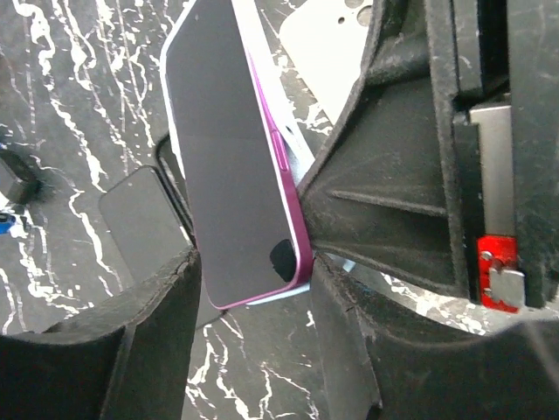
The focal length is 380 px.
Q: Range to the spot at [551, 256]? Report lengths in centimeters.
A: Roughly 7.7 centimeters
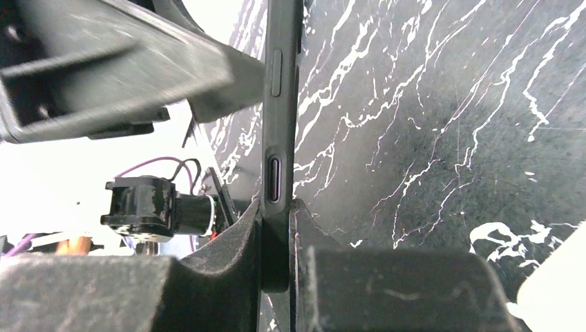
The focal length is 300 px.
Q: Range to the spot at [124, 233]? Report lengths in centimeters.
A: Roughly 39.0 centimeters
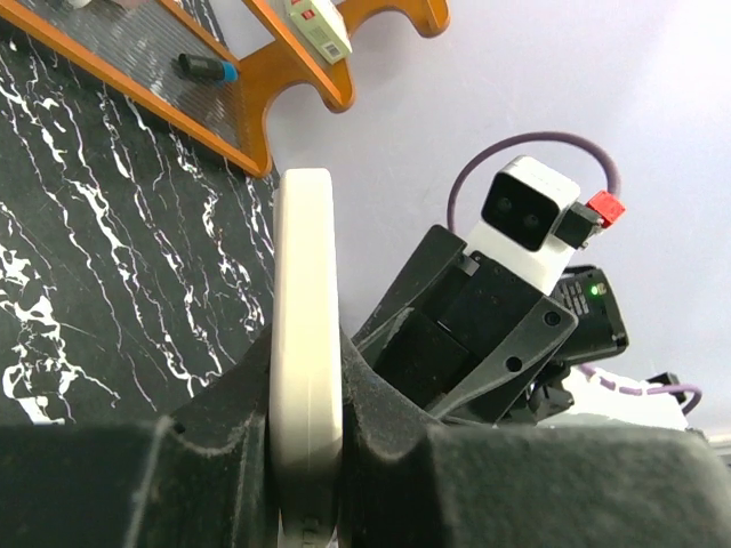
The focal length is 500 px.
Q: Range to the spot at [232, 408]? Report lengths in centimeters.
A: Roughly 8.3 centimeters
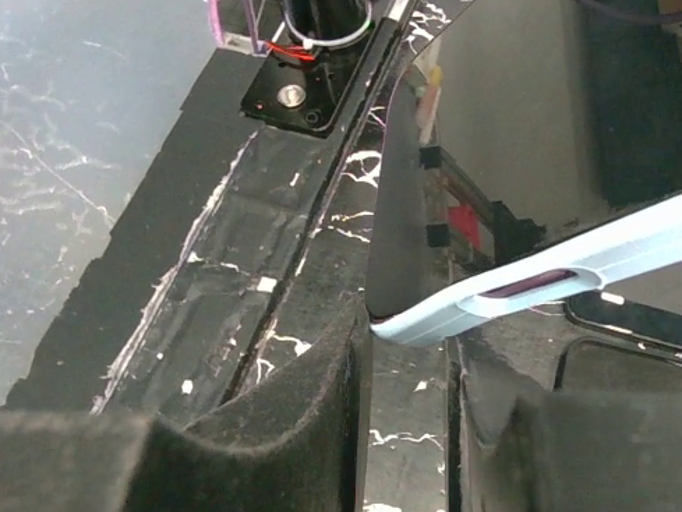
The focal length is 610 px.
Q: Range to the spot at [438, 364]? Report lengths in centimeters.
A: Roughly 35.3 centimeters
